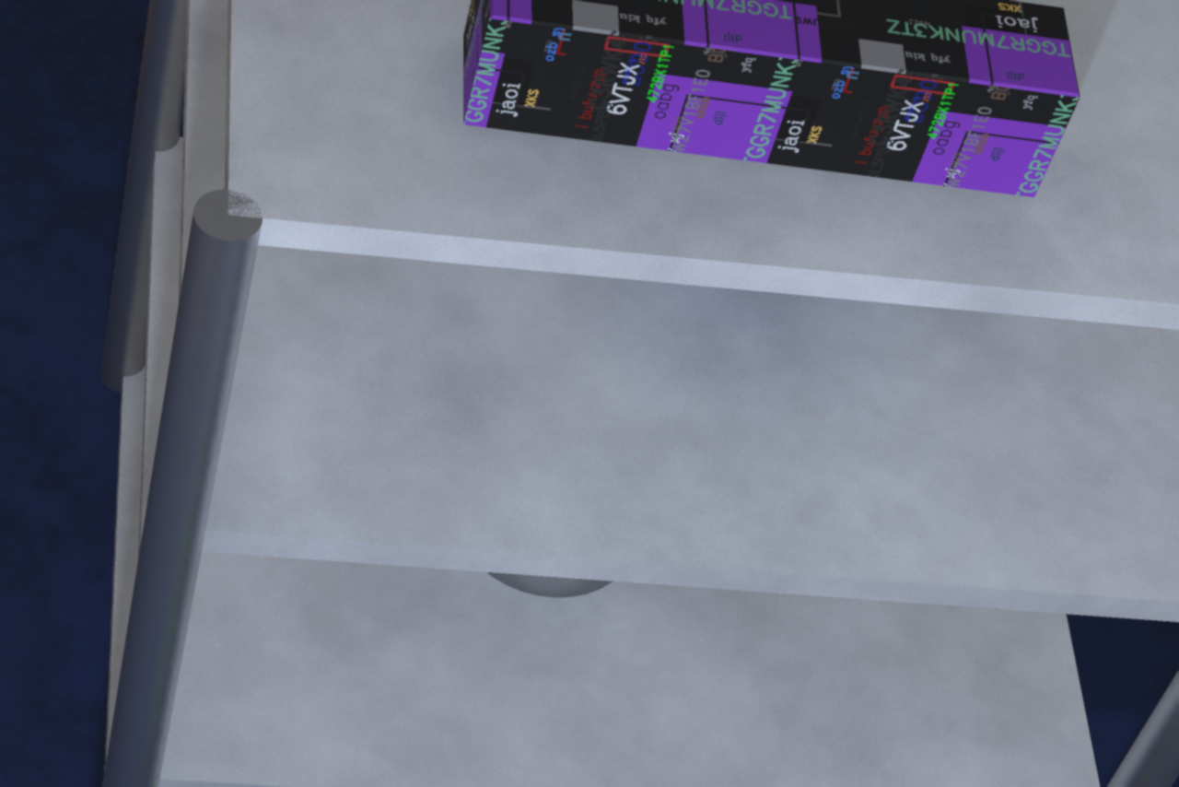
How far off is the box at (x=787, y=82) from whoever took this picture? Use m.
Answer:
0.902 m
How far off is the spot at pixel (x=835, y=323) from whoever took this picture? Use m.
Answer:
1.098 m
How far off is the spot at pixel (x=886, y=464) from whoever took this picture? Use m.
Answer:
1.061 m
